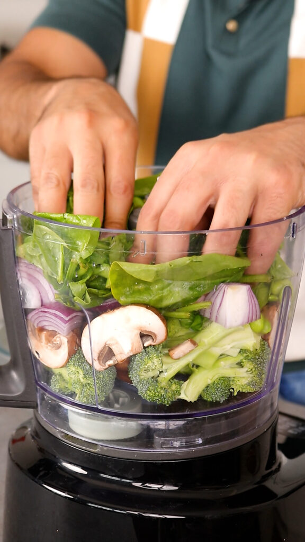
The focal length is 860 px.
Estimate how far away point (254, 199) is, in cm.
57.1
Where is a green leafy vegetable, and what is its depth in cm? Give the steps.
Location: (173, 279)
Opposite edges: (111, 288), (249, 264)
Size in pixels = √((249 - 111)² + (288 - 264)²) = 140 px
True size ≈ 8.6 cm
Depth = focal length × true size / size in pixels = 860 × 8.6 / 140 = 52.8 cm
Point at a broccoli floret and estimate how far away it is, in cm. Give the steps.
Location: (202, 367)
Opposite edges: (132, 381), (268, 353)
Size in pixels = √((268 - 132)² + (381 - 353)²) = 139 px
True size ≈ 8.9 cm
Depth = focal length × true size / size in pixels = 860 × 8.9 / 139 = 55.1 cm
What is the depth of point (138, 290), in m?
0.532
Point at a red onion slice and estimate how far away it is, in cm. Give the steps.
Location: (57, 318)
Opposite edges: (27, 315), (83, 321)
Size in pixels = √((83 - 27)² + (321 - 315)²) = 56 px
True size ≈ 3.6 cm
Depth = focal length × true size / size in pixels = 860 × 3.6 / 56 = 55.3 cm
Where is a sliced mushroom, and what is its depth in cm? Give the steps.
Location: (122, 335)
Opposite edges: (82, 351), (162, 317)
Size in pixels = √((162 - 82)² + (351 - 317)²) = 87 px
True size ≈ 5.4 cm
Depth = focal length × true size / size in pixels = 860 × 5.4 / 87 = 53.4 cm
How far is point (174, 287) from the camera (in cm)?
53.3
